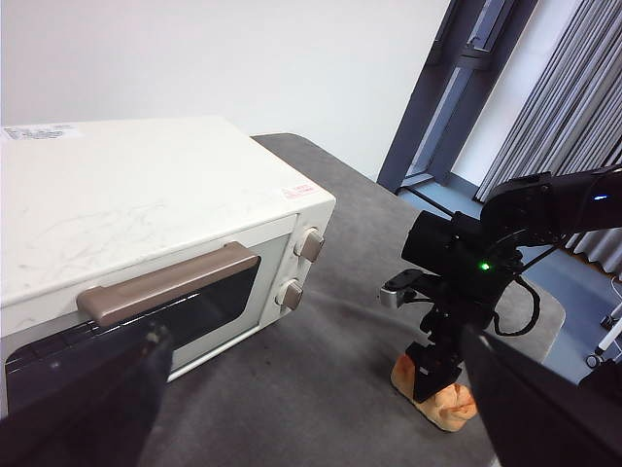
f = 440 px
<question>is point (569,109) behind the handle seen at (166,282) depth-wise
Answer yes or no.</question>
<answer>Yes.</answer>
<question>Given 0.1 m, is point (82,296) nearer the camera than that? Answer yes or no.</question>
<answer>No.</answer>
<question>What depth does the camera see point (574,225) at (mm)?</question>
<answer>372 mm.</answer>
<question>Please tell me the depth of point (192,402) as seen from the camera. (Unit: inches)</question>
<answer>17.8 in.</answer>
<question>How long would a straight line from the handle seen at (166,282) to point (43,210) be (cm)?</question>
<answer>10.0 cm.</answer>
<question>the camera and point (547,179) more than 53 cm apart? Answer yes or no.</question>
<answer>No.</answer>
